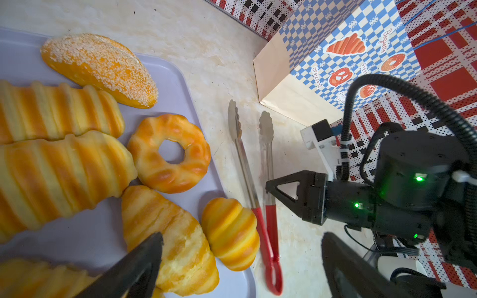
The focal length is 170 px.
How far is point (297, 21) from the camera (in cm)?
38.8
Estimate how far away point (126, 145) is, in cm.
20.9
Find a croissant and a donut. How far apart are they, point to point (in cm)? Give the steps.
Croissant: pixel (151, 214), depth ~ 16.8 cm
Donut: pixel (169, 178), depth ~ 20.1 cm
Gap in the image plane ~ 2.9 cm
Depth gap = 20.1 - 16.8 = 3.3 cm
Distance = sqrt(gap in the image plane**2 + depth gap**2) = sqrt(2.9**2 + 3.3**2) = 4.4 cm
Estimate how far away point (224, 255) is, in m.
0.198
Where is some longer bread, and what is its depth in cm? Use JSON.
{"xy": [58, 177], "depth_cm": 12.6}
